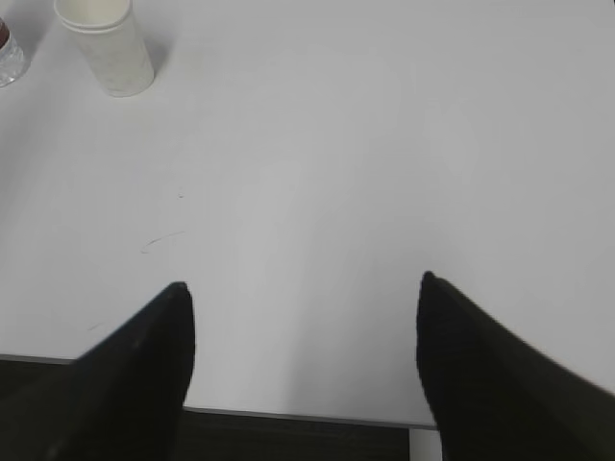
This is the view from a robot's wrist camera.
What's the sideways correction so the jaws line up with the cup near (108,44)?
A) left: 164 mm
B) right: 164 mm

A) left: 164 mm

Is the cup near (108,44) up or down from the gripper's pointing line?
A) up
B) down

A) up

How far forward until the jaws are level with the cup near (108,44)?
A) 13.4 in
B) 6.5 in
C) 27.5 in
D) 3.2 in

A) 13.4 in

